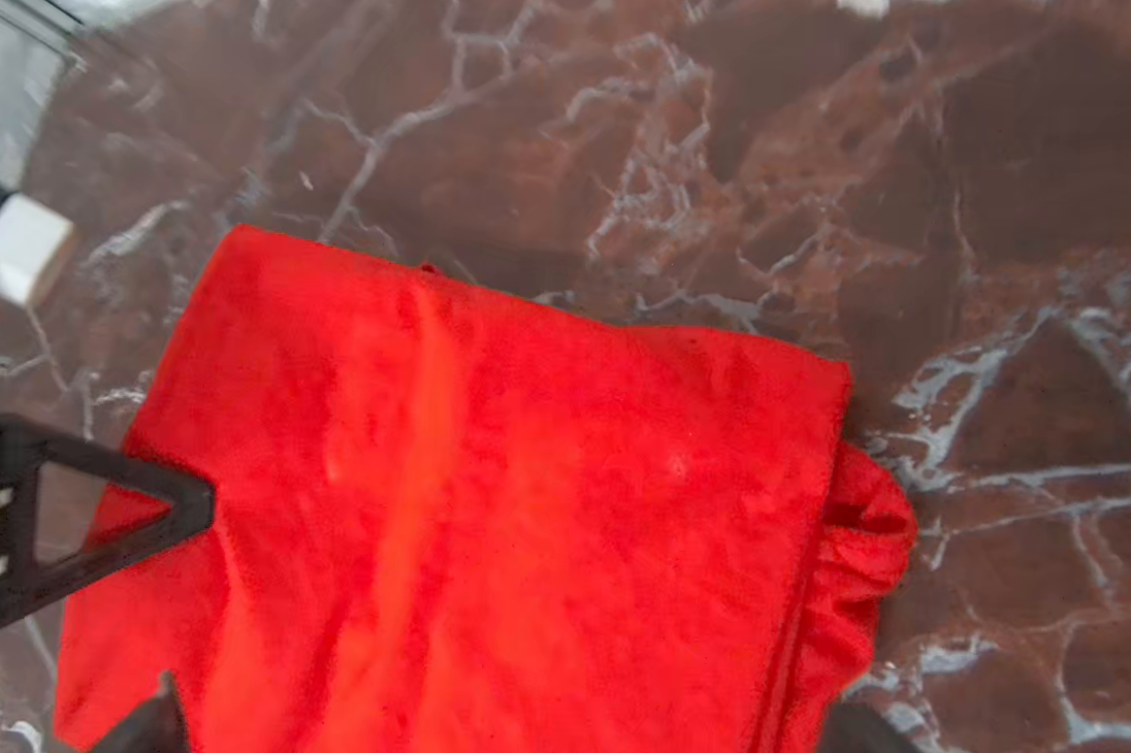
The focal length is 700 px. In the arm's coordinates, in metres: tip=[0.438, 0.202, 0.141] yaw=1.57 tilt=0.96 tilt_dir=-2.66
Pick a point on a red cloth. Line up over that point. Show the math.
Red cloth: pixel (509, 628)
Where the gripper would land: (735, 662)
Error right in the picture ~ -0.071 m
Error up in the picture ~ 0.008 m
Picture right, in the arm's axes = (cos(yaw), sin(yaw)) = (cos(1.57), sin(1.57)) = (0.001, 1.000)
Picture up, in the arm's axes = (-sin(yaw), cos(yaw)) = (-1.000, 0.001)
Move = error right * picture right + error up * picture up = -0.071 * (0.001, 1.000) + 0.008 * (-1.000, 0.001) = (-0.008, -0.071) m
Goal = tip + move = (0.438, 0.202) + (-0.008, -0.071) = (0.430, 0.131) m
Distance to move = sqrt((-0.008)**2 + (-0.071)**2) = 0.071 m
Already lined up (within 0.02 m)? 0.071 >= 0.02, so no
